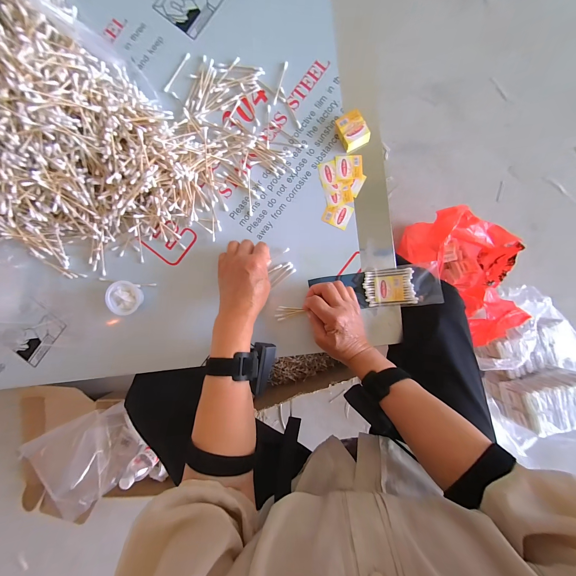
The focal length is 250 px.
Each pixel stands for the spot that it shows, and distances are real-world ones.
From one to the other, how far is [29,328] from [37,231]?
0.538 ft

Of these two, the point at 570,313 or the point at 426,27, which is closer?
the point at 426,27

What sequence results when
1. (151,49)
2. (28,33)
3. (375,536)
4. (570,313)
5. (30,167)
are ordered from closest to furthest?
(375,536)
(28,33)
(30,167)
(151,49)
(570,313)

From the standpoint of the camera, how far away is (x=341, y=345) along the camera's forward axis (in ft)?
1.189

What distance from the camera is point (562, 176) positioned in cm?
85.0

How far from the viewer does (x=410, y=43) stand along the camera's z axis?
0.848 meters

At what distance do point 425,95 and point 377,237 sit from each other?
0.801 meters

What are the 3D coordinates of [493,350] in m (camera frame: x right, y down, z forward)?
(0.594, 0.182, 0.721)

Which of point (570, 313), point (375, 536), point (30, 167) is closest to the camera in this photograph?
point (375, 536)

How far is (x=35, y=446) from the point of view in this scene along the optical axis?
30.33 inches

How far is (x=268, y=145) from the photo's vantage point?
0.411 meters

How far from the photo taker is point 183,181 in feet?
1.259

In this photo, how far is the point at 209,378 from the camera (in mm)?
319

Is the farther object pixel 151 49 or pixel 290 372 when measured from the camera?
pixel 290 372

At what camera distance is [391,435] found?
0.345 m

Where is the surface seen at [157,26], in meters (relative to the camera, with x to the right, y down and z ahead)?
(-0.218, -0.438, 0.417)

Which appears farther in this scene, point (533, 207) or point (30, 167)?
point (533, 207)

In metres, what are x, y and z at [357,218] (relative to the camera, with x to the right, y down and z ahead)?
(0.115, -0.116, 0.413)

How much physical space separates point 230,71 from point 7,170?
13.73 inches

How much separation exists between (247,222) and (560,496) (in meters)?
0.446

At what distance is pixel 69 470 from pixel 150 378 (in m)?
0.688

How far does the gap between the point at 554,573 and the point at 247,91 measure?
0.610m

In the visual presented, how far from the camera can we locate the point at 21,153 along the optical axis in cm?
31.4
